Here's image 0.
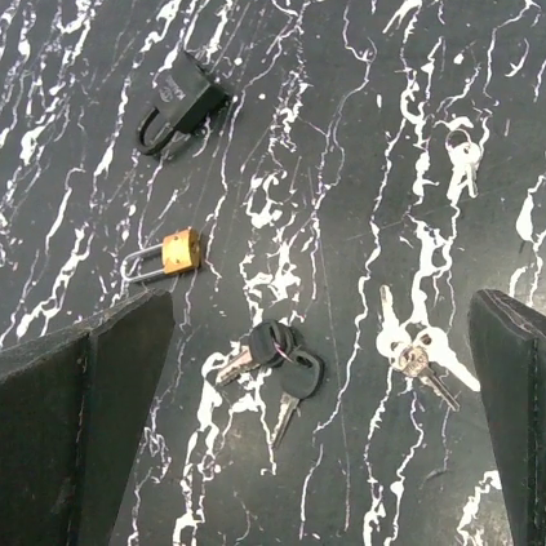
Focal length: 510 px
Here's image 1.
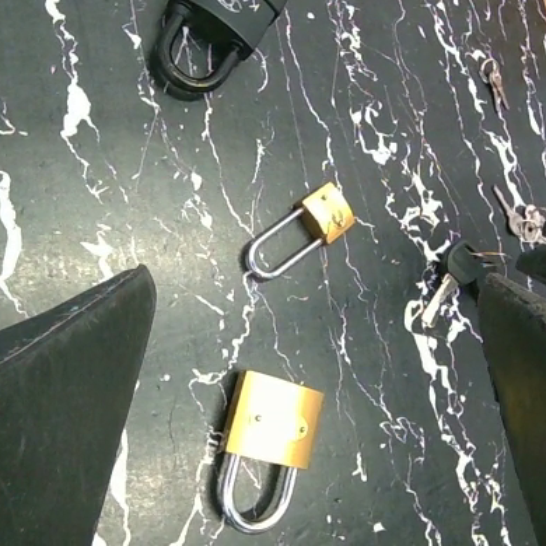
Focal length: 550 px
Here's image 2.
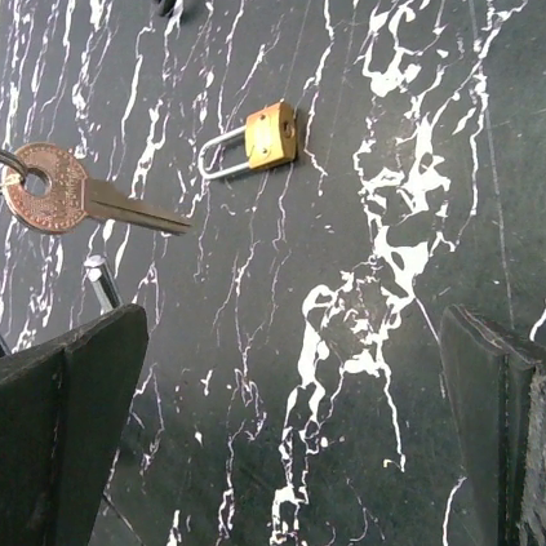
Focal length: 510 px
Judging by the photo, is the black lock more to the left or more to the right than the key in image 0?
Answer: left
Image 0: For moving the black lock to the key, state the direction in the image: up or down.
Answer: down
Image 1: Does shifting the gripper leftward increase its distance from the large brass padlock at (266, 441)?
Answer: nope
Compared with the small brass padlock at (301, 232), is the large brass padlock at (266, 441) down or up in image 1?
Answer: down
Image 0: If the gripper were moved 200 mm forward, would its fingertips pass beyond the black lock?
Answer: nope
